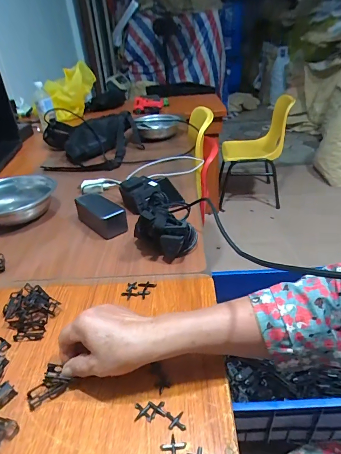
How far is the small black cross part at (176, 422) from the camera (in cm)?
32.0
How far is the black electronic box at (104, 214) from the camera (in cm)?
67.0
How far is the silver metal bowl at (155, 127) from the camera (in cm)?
123.2
